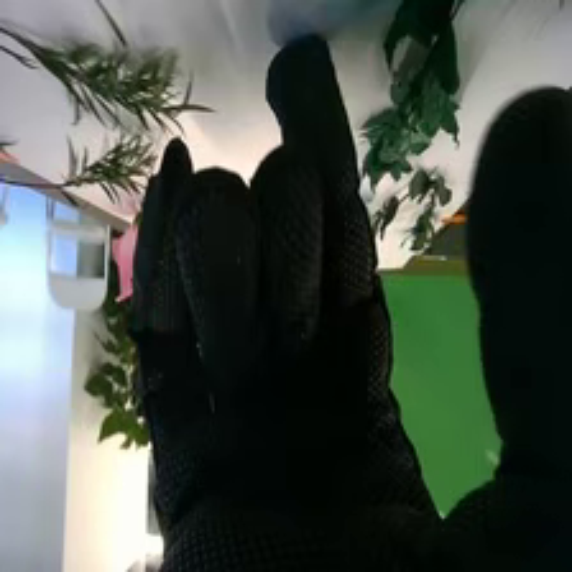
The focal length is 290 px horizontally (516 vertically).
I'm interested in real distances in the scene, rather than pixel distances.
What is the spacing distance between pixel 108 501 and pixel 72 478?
0.434 metres

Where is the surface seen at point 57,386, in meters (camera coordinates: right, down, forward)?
(-2.055, 0.514, 2.539)

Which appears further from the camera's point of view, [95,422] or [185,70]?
[95,422]

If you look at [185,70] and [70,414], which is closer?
[185,70]

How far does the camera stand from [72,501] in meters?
2.525

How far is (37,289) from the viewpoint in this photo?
2.589 metres

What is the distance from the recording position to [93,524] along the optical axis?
8.862ft

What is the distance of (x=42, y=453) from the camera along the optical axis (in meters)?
2.504

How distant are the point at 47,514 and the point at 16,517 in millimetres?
265

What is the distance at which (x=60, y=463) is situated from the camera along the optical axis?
2.493 meters

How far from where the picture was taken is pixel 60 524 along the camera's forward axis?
2459mm

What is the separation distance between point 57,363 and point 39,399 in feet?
0.750

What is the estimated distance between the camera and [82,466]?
8.562ft

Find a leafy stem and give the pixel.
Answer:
(414, 103)

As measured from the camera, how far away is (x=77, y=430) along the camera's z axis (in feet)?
8.426

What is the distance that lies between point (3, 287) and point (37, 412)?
72.1cm

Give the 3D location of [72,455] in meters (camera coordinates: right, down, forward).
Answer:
(-1.909, 0.855, 2.525)
